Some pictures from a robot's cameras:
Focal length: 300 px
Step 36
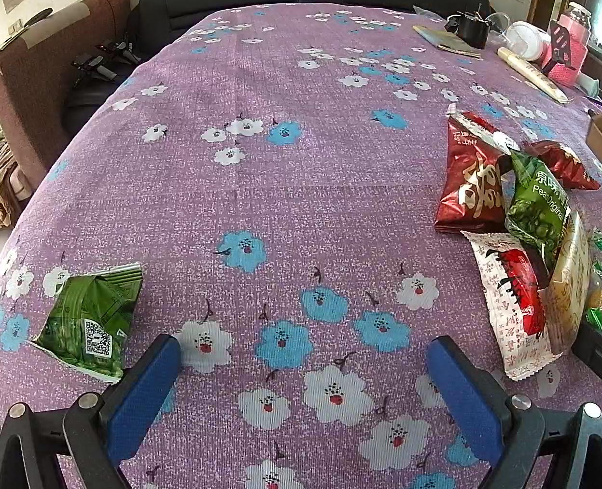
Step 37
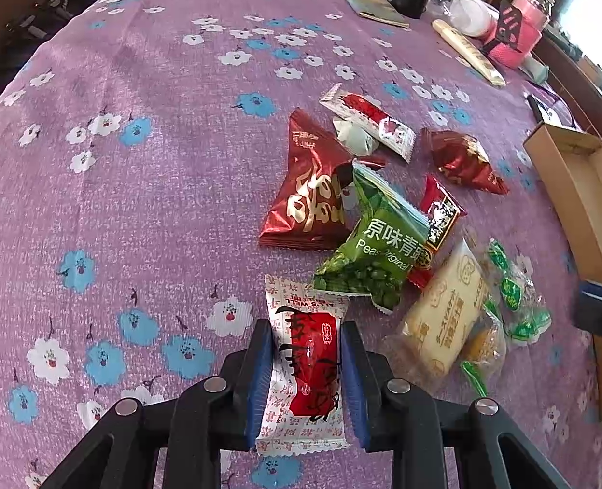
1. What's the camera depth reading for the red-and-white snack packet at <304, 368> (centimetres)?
Close to 10.7 cm.
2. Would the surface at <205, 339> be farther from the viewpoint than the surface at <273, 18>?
No
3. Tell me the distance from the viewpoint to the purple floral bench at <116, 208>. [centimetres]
About 13.7 cm.
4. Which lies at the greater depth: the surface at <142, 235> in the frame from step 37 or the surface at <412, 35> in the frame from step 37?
It would be the surface at <412, 35> in the frame from step 37.
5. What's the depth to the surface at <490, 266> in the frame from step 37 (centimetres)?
Maybe 16.0 cm.
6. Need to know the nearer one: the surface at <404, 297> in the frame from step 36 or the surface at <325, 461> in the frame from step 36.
The surface at <325, 461> in the frame from step 36, by the look of it.
